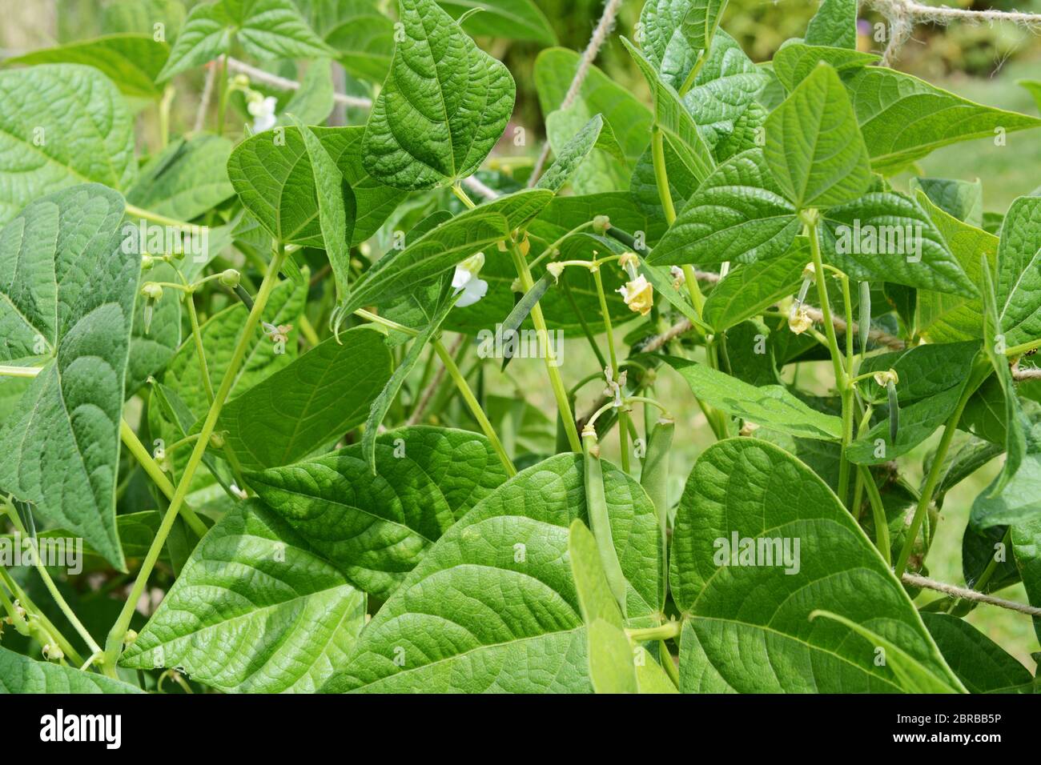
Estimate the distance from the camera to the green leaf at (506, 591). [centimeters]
42 centimeters.
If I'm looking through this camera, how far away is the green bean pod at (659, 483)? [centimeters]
45 centimeters.
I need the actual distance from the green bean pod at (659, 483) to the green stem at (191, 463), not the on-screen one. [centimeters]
15 centimeters.
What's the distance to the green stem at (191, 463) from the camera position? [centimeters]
44 centimeters.
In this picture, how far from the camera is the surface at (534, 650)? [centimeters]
42 centimeters.
